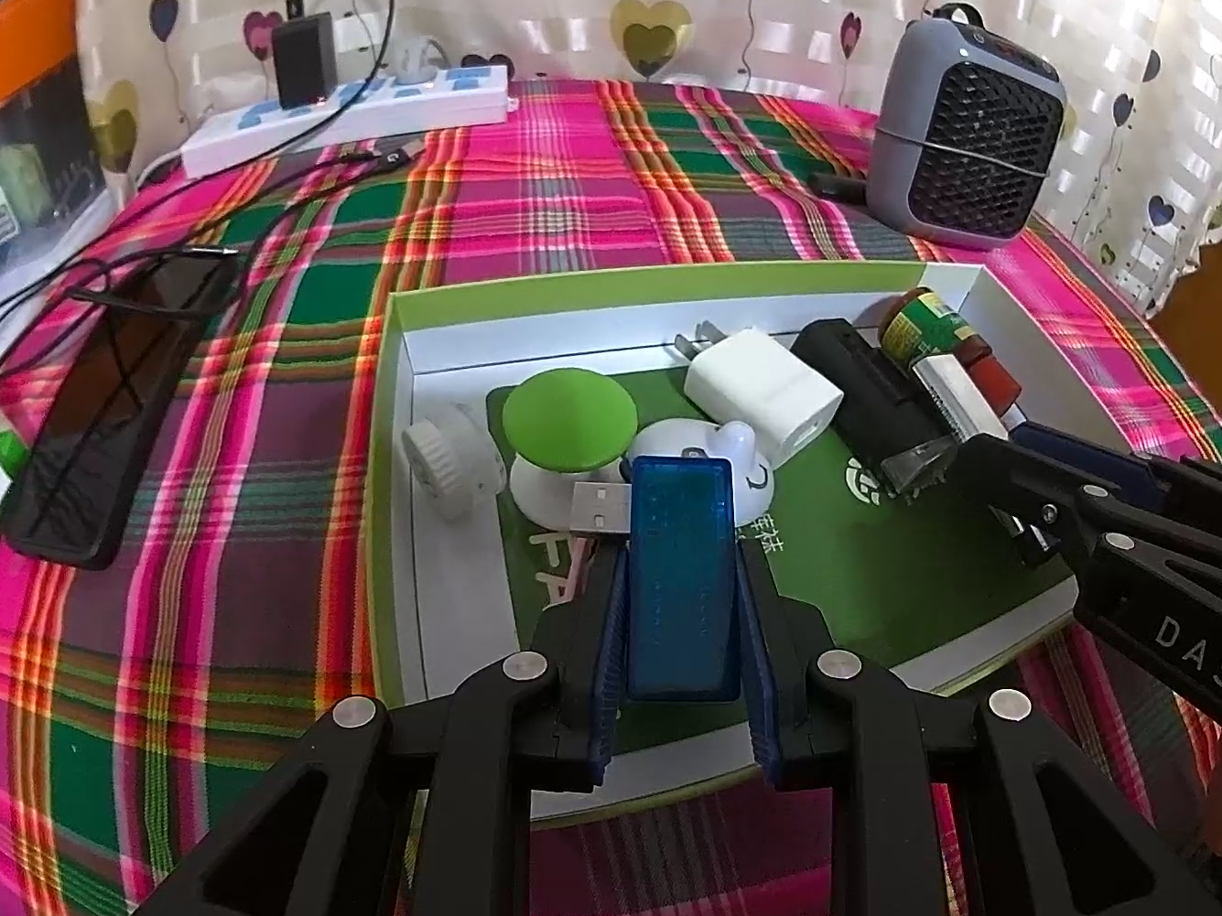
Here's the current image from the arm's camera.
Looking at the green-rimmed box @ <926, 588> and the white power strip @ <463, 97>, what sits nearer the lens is the green-rimmed box.
